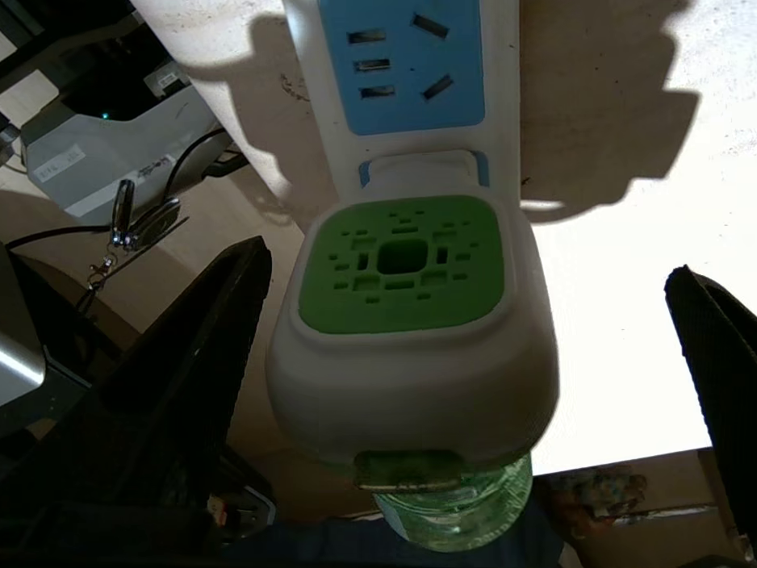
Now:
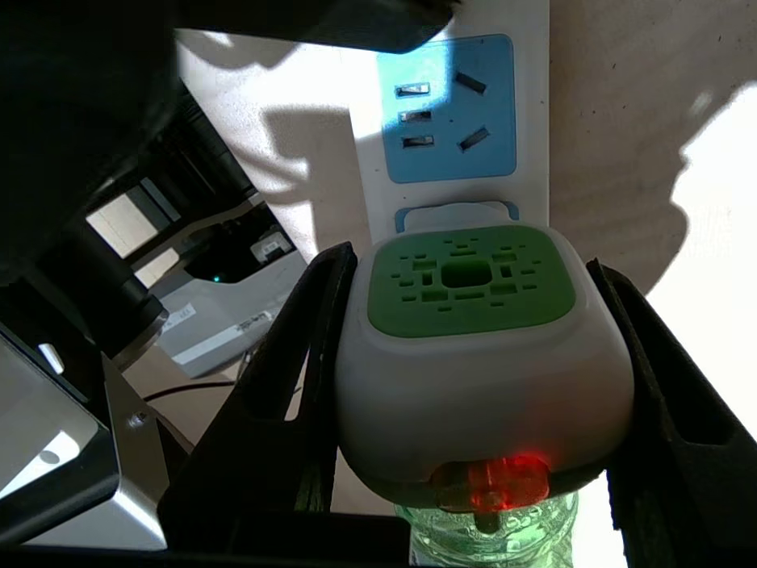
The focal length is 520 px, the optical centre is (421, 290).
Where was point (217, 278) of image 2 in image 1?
[105, 115]
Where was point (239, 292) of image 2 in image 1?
[134, 132]
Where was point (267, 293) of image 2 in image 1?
[168, 134]
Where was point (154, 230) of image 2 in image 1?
[11, 46]
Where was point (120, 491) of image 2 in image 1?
out of view
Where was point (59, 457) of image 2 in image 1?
out of view
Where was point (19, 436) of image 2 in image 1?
out of view
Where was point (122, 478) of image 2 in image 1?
out of view
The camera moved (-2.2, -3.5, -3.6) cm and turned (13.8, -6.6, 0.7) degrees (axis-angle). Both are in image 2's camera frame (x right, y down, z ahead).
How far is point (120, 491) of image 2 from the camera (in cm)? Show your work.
Same point in image 1: out of view, so can't triangulate
Depth by eye: about 32.6 cm
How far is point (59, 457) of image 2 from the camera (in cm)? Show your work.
Same point in image 1: out of view, so can't triangulate
Depth by eye: about 32.2 cm
